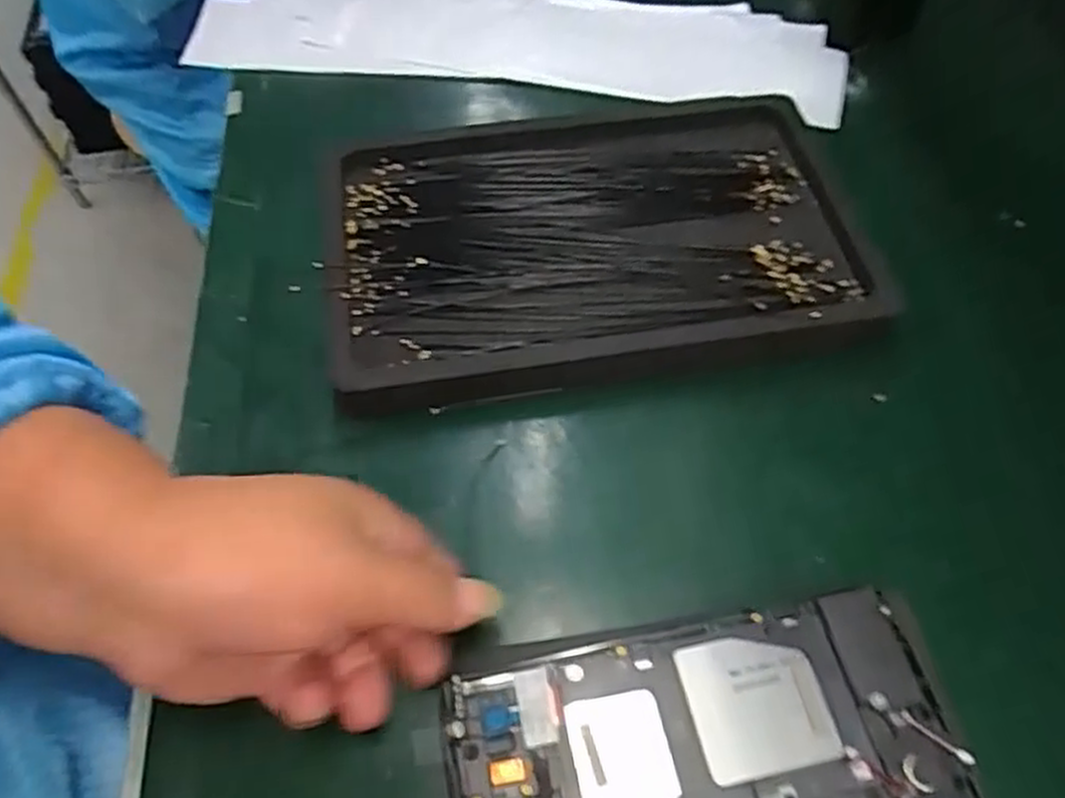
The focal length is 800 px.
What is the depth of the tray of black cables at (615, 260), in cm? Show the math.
Edge pixels: (330, 355), (888, 271)
Physical size ≈ 26.4 cm
Apparent size = √((888 - 330)² + (355 - 271)²) = 564 px
Depth = focal length × physical size / apparent size = 800 × 26.4 / 564 = 37.4 cm
